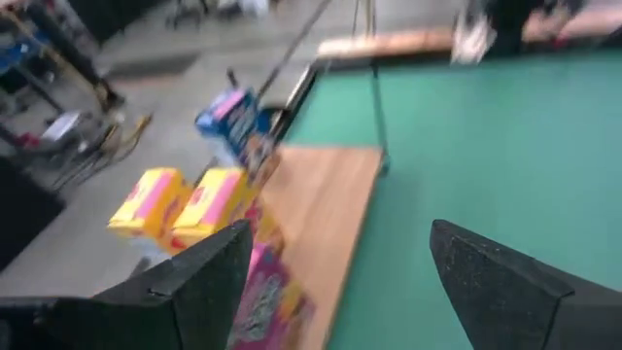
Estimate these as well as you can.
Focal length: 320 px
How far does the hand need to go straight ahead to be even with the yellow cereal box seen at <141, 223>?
About 15.2 cm
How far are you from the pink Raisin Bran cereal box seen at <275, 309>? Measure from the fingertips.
About 16.4 cm
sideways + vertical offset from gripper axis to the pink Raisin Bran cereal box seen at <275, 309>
4.0 cm to the left, 12.5 cm down
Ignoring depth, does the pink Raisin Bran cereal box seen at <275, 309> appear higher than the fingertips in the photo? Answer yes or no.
No
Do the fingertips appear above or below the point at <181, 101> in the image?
Below
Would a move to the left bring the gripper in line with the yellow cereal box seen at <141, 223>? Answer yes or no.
Yes
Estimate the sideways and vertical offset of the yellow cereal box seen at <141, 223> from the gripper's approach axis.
16.4 cm to the left, 7.8 cm down
